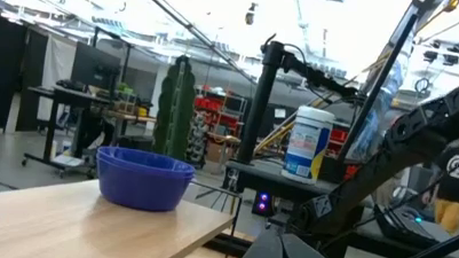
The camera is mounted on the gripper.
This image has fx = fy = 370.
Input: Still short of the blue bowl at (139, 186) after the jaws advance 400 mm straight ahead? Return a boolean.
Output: false
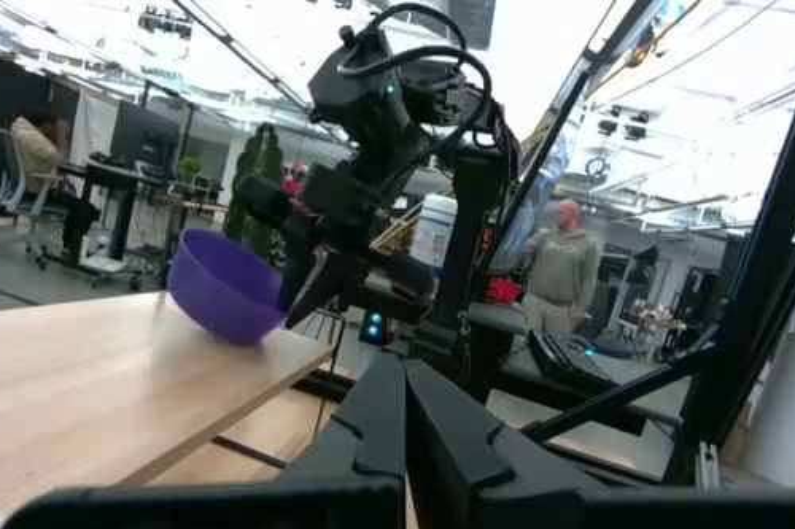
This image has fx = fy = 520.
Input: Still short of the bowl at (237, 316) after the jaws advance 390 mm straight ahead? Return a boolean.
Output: false
